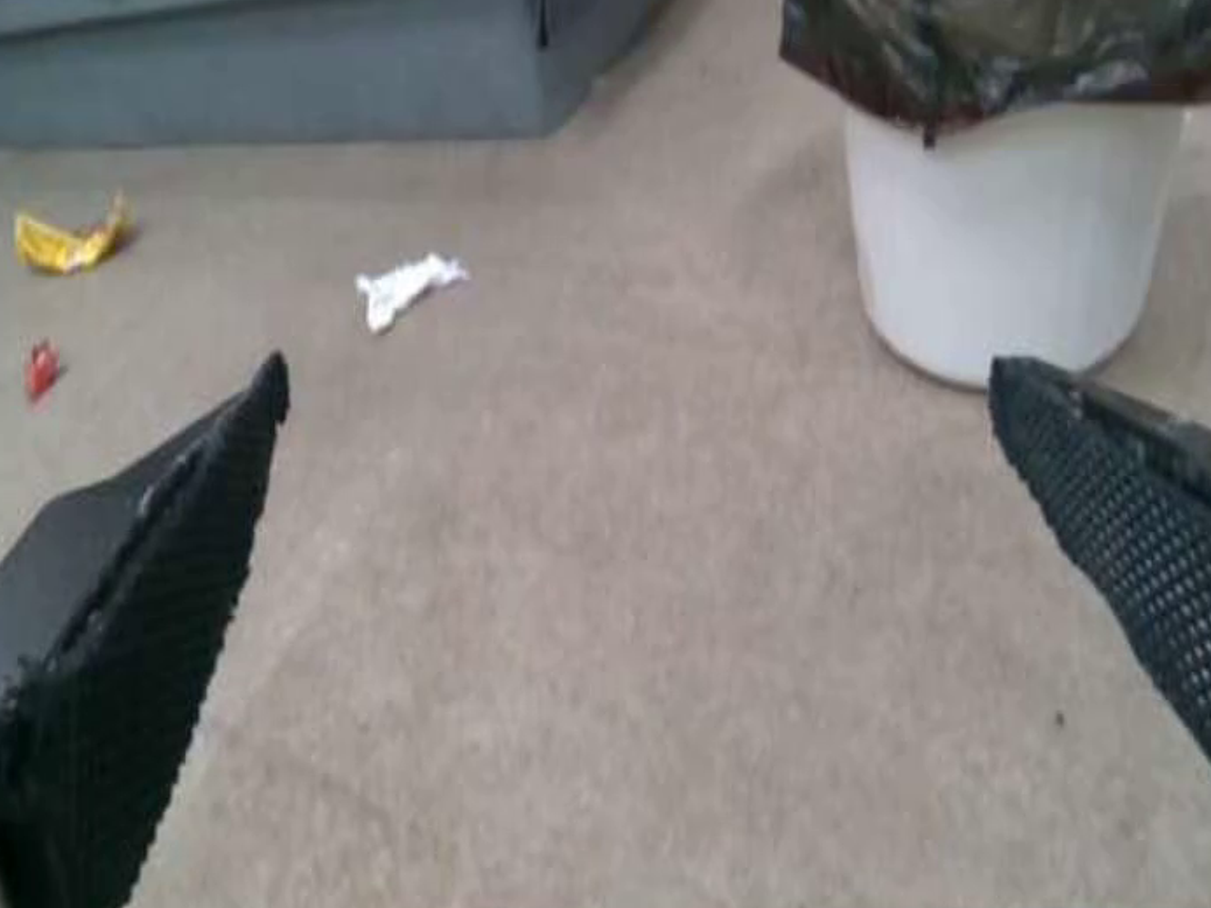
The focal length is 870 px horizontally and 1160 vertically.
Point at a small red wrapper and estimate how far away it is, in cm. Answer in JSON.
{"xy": [41, 368], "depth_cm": 102.3}
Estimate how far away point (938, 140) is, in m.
0.541
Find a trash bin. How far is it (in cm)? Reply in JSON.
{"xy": [1017, 142], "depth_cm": 51.9}
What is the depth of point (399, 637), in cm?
59.5
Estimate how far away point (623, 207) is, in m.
0.939
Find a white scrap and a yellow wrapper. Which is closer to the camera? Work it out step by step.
White scrap: pixel (408, 289), depth ≈ 91.1 cm
Yellow wrapper: pixel (67, 242), depth ≈ 124.5 cm
Comparison: 91.1 < 124.5
Answer: white scrap
